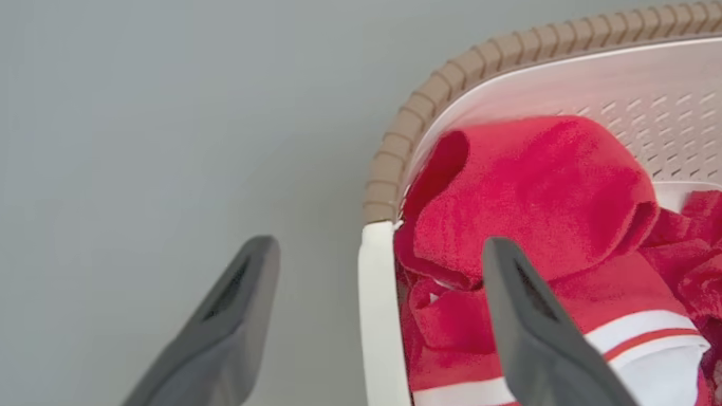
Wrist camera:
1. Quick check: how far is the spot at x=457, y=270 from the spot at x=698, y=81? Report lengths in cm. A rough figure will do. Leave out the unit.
13
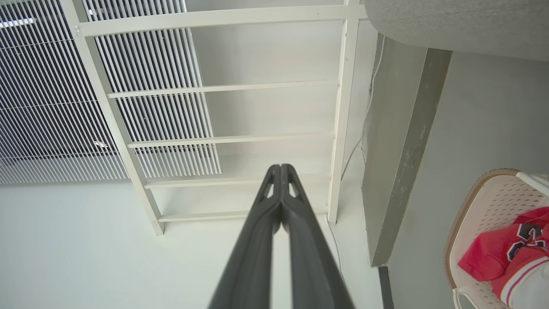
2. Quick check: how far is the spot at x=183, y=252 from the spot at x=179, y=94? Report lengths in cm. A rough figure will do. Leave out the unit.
75
